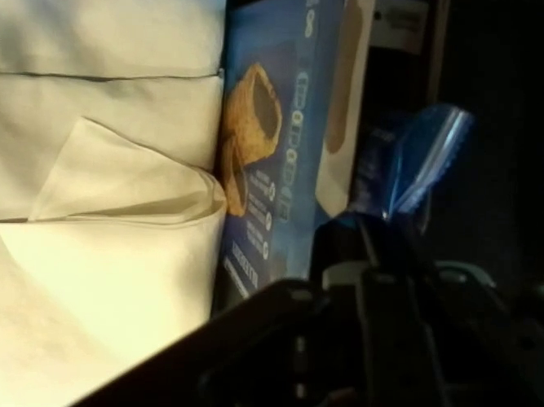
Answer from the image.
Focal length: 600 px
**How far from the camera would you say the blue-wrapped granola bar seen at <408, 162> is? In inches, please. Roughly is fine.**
roughly 6in

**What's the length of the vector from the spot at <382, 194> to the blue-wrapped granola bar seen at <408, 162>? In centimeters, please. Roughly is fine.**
roughly 1cm

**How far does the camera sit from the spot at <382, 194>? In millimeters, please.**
roughly 155mm

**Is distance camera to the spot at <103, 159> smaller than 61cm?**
yes

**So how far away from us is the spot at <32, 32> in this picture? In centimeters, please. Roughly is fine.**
roughly 27cm

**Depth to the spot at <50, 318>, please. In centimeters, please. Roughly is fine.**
roughly 29cm

